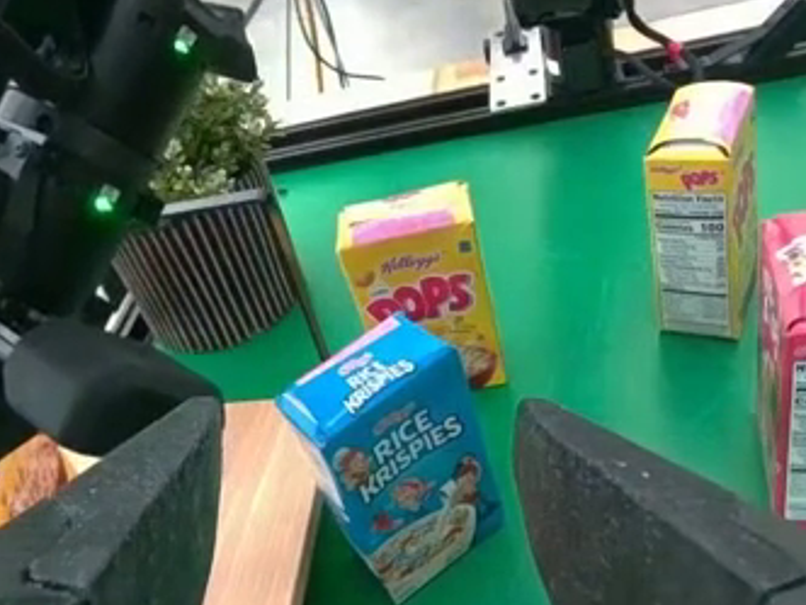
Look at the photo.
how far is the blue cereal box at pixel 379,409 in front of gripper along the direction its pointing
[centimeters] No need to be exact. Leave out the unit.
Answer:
19
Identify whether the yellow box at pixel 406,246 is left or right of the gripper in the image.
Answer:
right
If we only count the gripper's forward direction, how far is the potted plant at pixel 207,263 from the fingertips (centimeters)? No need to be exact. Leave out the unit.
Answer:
42
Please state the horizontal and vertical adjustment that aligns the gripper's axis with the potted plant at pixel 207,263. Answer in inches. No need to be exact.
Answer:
left 3, down 4
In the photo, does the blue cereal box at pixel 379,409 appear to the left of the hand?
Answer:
no
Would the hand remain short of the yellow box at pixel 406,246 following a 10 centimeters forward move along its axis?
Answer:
yes
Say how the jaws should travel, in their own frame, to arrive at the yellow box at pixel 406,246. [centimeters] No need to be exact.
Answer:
right 5, down 6, forward 30
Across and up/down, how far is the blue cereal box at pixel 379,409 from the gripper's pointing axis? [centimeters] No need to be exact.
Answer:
right 2, down 10
